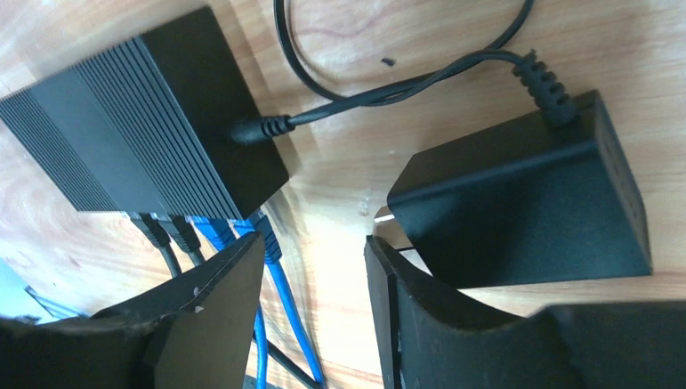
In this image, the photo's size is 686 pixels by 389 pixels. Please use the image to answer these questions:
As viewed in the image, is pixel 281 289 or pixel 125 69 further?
pixel 281 289

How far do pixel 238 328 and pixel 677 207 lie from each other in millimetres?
116

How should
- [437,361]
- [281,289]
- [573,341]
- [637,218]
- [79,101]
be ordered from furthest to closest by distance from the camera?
[281,289] → [79,101] → [637,218] → [437,361] → [573,341]

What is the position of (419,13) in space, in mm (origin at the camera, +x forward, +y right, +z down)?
(92, 18, -44)

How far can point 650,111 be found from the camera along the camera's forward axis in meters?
0.08

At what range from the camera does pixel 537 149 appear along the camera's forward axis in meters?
0.08

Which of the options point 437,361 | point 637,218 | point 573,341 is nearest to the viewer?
point 573,341

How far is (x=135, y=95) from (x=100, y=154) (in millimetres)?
51

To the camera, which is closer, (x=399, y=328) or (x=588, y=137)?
(x=588, y=137)

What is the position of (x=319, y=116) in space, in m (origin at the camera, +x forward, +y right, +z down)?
(0.106, -0.007, -0.022)

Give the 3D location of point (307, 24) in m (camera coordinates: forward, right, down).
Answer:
(0.107, -0.010, -0.048)

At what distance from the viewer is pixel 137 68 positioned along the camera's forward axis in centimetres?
11.0

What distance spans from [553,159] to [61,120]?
17.7 centimetres

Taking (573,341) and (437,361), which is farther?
(437,361)

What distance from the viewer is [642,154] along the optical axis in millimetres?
89

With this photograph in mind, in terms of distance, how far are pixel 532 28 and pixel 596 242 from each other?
4.8 cm

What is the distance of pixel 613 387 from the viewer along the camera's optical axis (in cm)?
3.0

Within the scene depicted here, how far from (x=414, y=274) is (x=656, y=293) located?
70 millimetres

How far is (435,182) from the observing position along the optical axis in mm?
92

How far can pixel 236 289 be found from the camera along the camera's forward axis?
10.5 centimetres

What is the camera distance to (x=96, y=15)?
146 mm

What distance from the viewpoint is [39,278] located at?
21.33 inches
